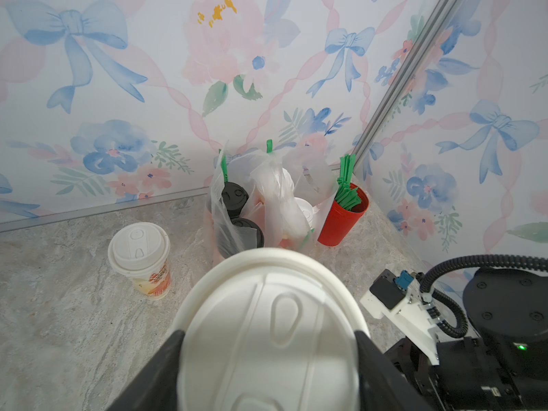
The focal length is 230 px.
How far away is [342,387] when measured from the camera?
7.6 centimetres

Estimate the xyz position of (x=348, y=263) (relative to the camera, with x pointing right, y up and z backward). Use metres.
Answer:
(0.212, -0.156, -0.657)

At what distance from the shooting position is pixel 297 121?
2.293 ft

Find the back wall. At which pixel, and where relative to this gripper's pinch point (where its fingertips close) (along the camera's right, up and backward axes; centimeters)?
(164, 89), offset (-22.5, 27.4, -38.1)

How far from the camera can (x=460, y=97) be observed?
612mm

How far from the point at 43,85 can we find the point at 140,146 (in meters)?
0.180

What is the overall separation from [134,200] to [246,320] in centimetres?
65.9

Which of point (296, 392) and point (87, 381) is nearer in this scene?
point (296, 392)

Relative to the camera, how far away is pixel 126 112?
0.476m

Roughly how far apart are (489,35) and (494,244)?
0.475 metres

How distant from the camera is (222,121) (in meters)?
0.587

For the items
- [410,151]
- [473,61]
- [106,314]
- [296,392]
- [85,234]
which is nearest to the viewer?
[296,392]

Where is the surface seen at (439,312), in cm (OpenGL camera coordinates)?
(18.5, -11.2, -25.4)

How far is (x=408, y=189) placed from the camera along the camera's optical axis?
30.74 inches

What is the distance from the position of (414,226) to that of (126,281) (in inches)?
33.69

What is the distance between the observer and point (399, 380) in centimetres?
6.6

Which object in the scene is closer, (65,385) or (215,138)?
(65,385)

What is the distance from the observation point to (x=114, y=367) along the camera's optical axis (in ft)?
1.353
